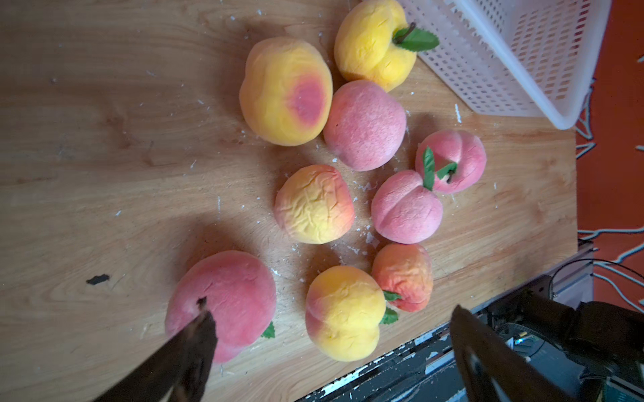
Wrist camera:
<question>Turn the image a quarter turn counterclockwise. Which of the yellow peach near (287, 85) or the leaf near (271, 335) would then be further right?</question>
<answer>The leaf.</answer>
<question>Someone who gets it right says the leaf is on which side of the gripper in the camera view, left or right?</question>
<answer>Left.</answer>
